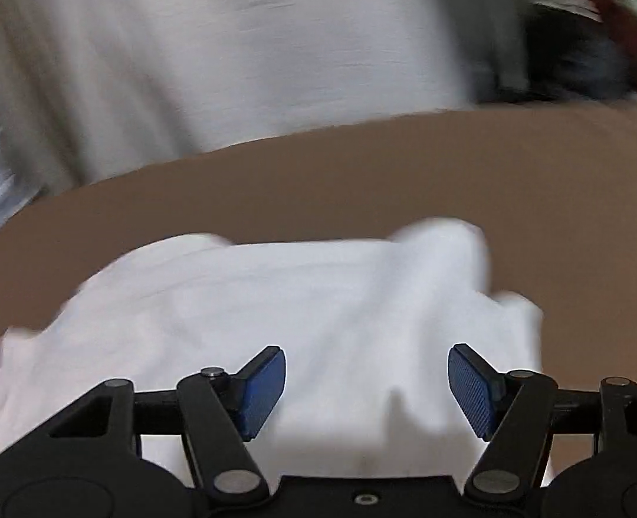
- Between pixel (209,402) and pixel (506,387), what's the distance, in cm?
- About 6.7 centimeters.
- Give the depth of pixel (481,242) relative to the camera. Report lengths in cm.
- About 32.4 centimeters.
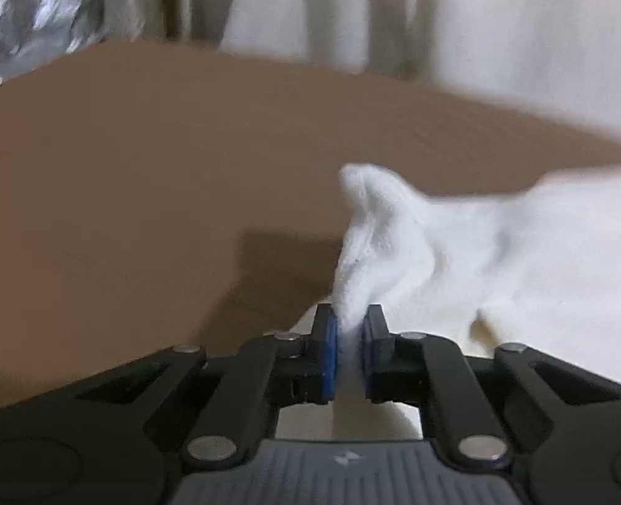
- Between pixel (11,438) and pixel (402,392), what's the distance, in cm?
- About 8.5 centimeters.
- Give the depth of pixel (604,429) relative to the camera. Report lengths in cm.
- About 6.0 centimeters.
